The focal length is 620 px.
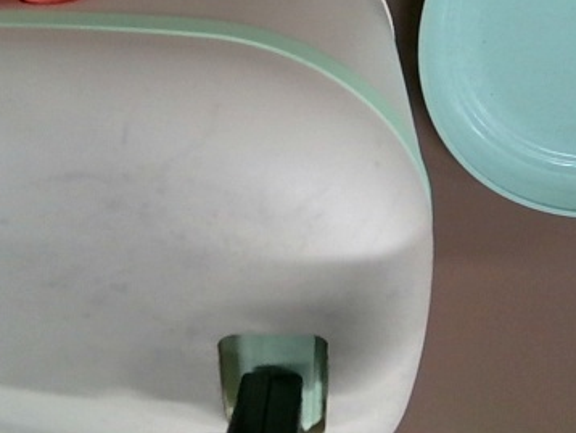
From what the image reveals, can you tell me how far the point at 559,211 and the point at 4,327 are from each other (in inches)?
10.27

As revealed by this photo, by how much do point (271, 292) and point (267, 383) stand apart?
0.024 m

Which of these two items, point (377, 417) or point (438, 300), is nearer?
point (377, 417)

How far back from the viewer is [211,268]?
0.133m

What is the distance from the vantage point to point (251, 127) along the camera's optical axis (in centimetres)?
12.3

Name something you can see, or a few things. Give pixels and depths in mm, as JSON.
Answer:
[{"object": "rice cooker", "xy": [98, 224], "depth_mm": 128}]

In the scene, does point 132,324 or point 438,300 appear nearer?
point 132,324

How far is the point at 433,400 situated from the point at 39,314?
1.223ft

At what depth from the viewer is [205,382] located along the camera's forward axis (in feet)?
0.510

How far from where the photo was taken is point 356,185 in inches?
5.07

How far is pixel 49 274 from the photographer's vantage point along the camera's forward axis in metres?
0.137

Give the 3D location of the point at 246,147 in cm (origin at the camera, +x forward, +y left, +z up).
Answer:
(12.3, 0.8, 1.4)

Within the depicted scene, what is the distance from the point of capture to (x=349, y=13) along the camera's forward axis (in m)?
0.175

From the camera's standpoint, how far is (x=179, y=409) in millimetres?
164

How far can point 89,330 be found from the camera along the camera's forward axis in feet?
0.481

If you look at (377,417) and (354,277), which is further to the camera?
(377,417)

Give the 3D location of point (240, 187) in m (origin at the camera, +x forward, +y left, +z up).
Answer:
(0.124, 0.009, 0.006)

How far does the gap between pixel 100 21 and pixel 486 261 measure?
29.5 centimetres
